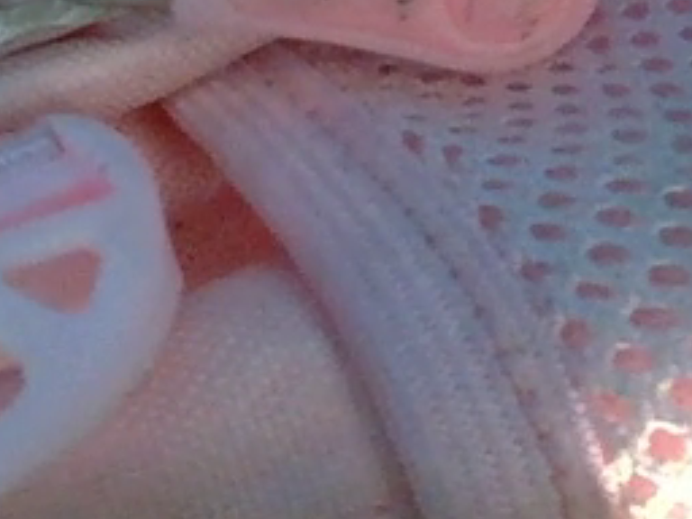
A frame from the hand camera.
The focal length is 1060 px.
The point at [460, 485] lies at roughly 6.2cm from the camera.
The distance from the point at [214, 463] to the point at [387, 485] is 1.0cm.
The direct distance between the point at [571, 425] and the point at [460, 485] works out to 0.7cm.
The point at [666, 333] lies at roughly 6.4cm from the camera.
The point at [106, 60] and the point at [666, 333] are 4.1cm apart.
